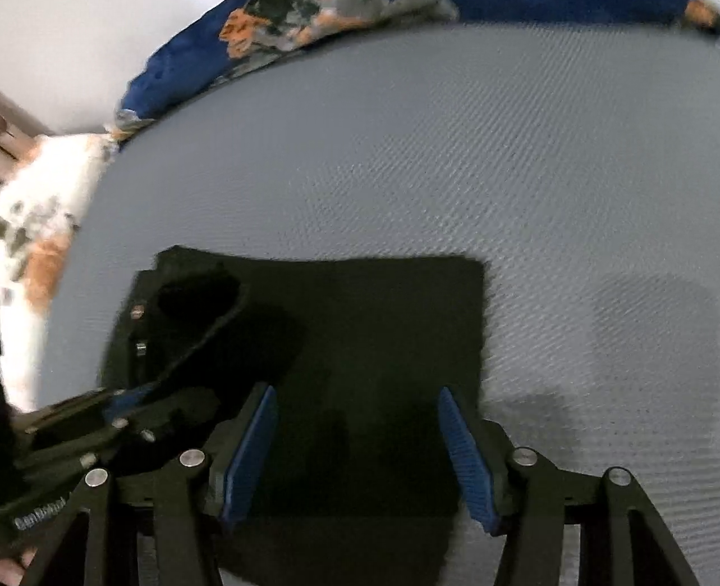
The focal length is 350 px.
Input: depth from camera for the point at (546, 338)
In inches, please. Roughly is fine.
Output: That's 6 inches.
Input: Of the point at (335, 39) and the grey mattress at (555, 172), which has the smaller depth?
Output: Going with the grey mattress at (555, 172).
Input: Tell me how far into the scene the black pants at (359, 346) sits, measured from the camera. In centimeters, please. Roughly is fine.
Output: About 20 centimeters.
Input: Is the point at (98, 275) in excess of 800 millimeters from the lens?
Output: nope
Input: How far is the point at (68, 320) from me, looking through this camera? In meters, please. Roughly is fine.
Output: The depth is 0.41 meters.
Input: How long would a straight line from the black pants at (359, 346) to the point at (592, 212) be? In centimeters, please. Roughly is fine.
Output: Looks like 16 centimeters.
